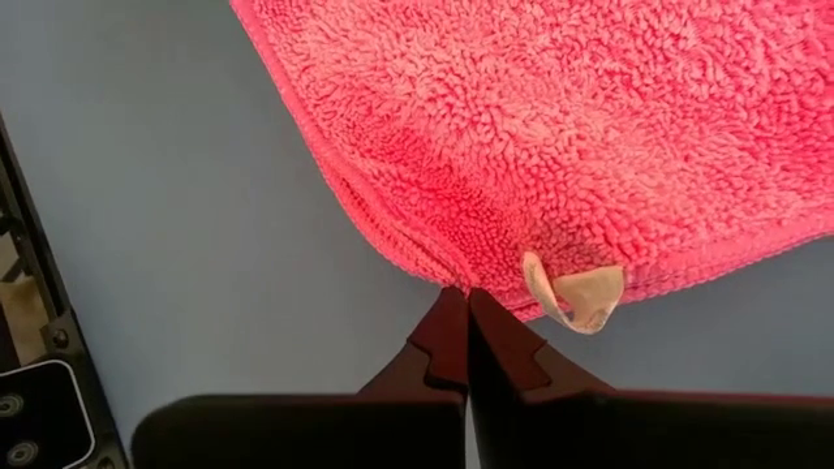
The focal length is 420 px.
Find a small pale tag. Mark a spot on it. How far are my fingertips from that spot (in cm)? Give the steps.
Where the fingertips would meet: pixel (462, 309), depth ≈ 10.9 cm
Small pale tag: pixel (574, 293), depth ≈ 11.0 cm
Forward = object depth - fingertip depth = 11.0 - 10.9 = 0.1 cm
Right of the fingertips ≈ 2.9 cm
Down from the fingertips ≈ -0.4 cm
Straight-line distance = √(forward² + right² + down²) = √(0.1² + 2.9² + (-0.4)²) = 2.9 cm
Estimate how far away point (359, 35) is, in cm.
13.1
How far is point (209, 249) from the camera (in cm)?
15.9
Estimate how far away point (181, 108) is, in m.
0.163
